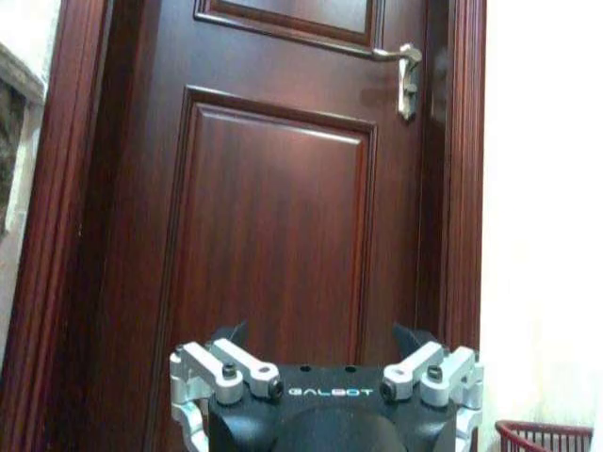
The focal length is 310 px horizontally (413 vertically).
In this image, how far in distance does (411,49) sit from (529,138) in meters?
0.32

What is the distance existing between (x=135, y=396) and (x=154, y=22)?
0.64 metres

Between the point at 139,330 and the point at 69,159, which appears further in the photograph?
the point at 139,330

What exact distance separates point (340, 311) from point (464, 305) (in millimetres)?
261

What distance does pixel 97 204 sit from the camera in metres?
0.61

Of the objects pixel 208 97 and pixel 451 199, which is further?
pixel 208 97

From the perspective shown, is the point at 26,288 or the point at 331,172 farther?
the point at 331,172

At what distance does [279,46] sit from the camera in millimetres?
750

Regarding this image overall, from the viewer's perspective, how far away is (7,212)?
546mm

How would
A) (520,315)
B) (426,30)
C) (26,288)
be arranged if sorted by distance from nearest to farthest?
(26,288) < (520,315) < (426,30)

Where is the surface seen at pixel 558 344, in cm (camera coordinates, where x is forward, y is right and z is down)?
(65.9, 54.8, 18.2)

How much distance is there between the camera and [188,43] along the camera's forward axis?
2.376 feet

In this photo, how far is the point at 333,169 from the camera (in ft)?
2.43

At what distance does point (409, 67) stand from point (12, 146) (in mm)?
831

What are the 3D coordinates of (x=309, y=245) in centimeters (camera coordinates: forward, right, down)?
(72.3, 0.9, 2.4)

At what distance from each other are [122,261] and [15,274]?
0.554 ft

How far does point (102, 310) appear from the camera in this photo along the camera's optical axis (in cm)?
65.1

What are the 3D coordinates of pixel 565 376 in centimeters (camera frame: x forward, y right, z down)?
(65.5, 56.0, 23.3)

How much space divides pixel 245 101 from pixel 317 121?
0.18 m

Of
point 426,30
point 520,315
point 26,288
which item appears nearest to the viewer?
point 26,288

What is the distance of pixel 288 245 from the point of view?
71.7cm

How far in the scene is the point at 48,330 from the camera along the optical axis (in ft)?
1.77

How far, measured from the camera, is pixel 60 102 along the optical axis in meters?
0.57
